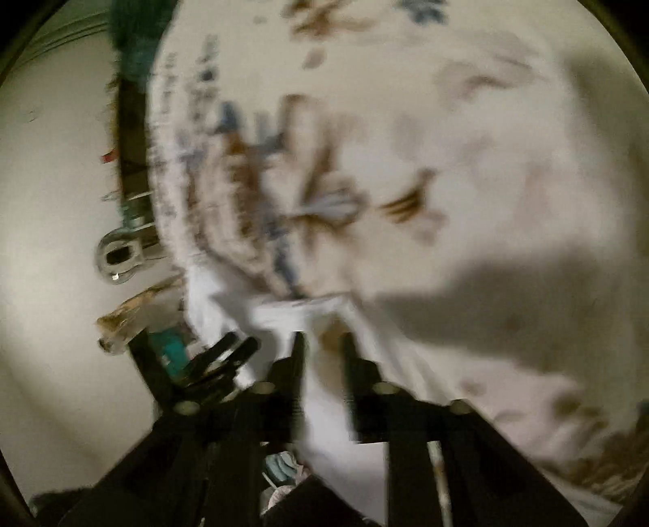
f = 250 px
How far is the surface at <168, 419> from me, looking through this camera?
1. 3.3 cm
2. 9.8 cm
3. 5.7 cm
3. 5.7 cm

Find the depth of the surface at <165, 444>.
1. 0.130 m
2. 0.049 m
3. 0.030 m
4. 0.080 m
2. 0.049 m

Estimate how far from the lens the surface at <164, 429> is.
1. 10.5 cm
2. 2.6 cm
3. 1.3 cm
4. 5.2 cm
4. 5.2 cm

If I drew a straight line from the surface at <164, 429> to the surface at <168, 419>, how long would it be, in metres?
0.005 m.

